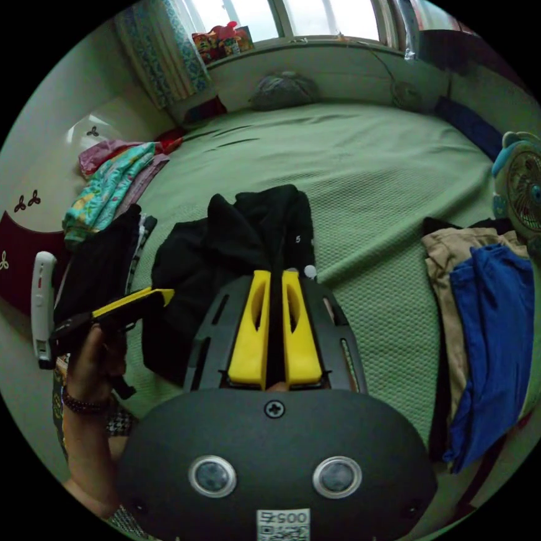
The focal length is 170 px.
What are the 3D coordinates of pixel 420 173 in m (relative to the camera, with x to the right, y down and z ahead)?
(0.361, -0.243, 0.285)

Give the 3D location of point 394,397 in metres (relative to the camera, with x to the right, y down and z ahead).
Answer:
(0.154, 0.159, 0.145)

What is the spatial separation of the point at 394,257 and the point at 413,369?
162 mm

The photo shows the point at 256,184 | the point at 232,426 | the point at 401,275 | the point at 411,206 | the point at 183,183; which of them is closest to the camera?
the point at 232,426

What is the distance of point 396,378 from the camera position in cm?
15.5

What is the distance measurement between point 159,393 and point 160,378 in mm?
29

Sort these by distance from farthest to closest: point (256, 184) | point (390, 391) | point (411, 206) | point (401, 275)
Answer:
point (256, 184) > point (411, 206) > point (401, 275) > point (390, 391)

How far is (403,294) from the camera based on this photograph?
7.64 inches

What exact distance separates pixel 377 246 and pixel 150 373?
1.457 ft

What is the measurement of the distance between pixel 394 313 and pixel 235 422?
0.231m

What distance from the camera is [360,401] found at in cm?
4.2

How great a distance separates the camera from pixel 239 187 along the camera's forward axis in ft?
1.280

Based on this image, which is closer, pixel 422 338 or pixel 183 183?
pixel 422 338

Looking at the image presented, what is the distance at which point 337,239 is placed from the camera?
0.865 ft

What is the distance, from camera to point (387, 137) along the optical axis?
407mm

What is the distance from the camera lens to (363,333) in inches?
7.65

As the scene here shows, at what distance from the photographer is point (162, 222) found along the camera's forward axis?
41.3cm

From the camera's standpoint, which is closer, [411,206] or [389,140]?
[411,206]

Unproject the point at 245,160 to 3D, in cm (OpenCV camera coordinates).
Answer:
(-7.7, -32.7, 45.9)

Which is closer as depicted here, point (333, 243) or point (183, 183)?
point (333, 243)

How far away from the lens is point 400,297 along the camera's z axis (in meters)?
0.194

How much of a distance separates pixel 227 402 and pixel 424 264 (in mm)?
296

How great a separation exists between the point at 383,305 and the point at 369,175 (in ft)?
0.923
